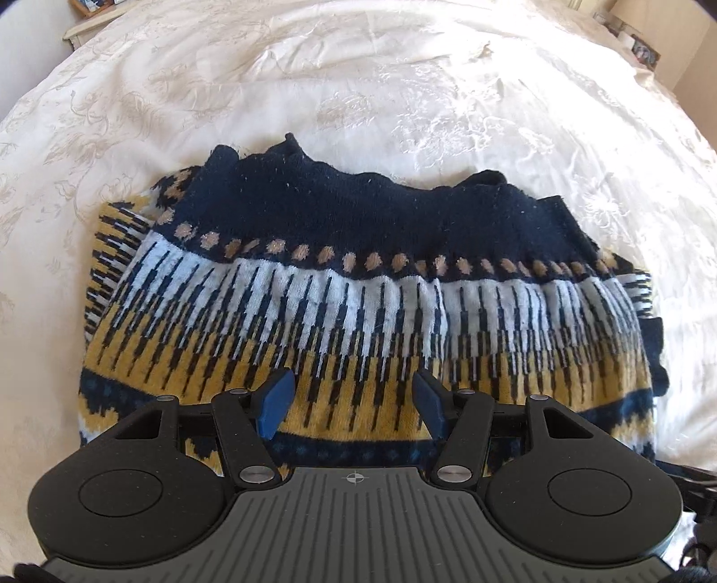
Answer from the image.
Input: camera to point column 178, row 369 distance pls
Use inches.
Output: Its depth is about 6.2 in.
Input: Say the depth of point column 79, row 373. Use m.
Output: Approximately 0.144 m.
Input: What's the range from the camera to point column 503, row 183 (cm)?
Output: Estimated at 23.2 cm.
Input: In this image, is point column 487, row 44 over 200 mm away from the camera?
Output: Yep
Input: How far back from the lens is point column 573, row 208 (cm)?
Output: 25.0 cm from the camera.
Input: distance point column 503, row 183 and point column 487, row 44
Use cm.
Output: Straight line: 36.2 cm.
